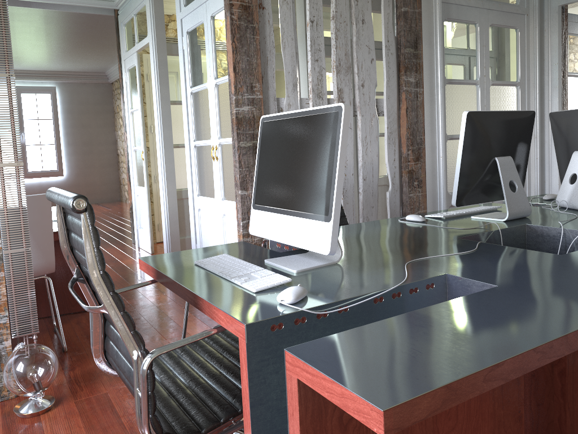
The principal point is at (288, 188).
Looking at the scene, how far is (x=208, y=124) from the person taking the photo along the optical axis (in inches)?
151

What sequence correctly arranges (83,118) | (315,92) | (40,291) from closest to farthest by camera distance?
1. (315,92)
2. (40,291)
3. (83,118)

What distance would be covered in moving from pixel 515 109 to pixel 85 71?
385 inches

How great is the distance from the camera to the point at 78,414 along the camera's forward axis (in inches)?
85.1

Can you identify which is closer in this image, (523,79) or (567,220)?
(567,220)

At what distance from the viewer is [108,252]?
573 centimetres

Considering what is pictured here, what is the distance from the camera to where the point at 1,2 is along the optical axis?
222cm

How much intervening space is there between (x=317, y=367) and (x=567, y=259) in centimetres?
101

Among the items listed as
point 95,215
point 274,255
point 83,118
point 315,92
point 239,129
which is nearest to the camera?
point 274,255

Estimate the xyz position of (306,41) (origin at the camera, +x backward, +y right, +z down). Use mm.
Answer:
(-4689, 162, -1382)

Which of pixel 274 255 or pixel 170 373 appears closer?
pixel 170 373

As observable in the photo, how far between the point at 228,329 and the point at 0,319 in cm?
167

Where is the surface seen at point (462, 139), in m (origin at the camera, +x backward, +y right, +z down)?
(-2.13, 0.74, -0.21)

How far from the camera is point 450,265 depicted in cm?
147

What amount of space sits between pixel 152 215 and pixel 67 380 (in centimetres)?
374

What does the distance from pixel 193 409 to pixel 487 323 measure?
776 millimetres

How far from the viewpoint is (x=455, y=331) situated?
0.97 metres

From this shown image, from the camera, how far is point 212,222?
3.93 meters

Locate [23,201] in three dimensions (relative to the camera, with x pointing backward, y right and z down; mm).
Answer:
(-2333, -1240, 58)

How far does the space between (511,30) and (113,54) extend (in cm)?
758

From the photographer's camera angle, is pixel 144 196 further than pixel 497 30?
Yes

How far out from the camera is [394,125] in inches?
135

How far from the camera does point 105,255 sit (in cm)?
558
